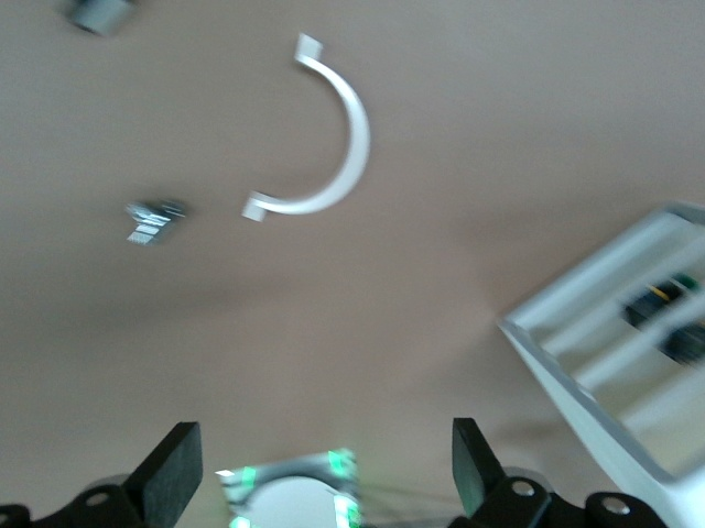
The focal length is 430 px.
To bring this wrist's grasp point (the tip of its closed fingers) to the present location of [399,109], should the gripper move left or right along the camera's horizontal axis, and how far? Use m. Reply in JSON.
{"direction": "right", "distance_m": 0.058}

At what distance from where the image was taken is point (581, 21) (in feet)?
1.508

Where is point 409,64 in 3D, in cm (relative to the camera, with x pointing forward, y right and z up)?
(45.1, 5.6, 21.7)

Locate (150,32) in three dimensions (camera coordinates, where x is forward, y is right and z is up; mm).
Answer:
(405, -197, 227)

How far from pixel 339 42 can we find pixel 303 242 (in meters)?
0.218

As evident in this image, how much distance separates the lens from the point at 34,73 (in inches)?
15.89

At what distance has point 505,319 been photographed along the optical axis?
59.0 centimetres

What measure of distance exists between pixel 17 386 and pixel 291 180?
42.2 centimetres

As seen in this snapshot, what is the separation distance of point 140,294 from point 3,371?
7.62 inches

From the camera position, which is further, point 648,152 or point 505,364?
point 505,364

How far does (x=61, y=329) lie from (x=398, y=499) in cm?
55.2

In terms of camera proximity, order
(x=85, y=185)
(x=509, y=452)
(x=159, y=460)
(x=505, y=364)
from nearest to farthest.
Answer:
(x=159, y=460), (x=85, y=185), (x=505, y=364), (x=509, y=452)

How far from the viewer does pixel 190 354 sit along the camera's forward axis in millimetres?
539

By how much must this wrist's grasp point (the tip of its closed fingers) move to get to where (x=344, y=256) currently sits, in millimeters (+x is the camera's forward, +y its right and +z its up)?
(357, -4, 77)

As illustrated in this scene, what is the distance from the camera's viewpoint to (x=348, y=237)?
513 mm

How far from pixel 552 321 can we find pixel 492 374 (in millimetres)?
119

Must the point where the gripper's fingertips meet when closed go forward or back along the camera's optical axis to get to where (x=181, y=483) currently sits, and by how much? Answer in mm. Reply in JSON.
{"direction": "back", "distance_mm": 31}

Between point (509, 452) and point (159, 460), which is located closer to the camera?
point (159, 460)

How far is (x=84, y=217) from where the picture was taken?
0.458 metres

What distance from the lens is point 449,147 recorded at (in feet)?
1.610

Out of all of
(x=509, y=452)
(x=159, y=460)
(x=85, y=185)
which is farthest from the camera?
(x=509, y=452)

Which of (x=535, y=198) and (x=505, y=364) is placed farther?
(x=505, y=364)

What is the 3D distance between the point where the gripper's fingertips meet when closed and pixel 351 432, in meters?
0.494

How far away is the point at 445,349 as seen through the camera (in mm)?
595

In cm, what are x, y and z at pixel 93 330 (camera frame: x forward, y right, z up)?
(50.7, -31.5, -7.4)

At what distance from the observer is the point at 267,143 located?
1.505 ft

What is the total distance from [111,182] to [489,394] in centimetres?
57.1
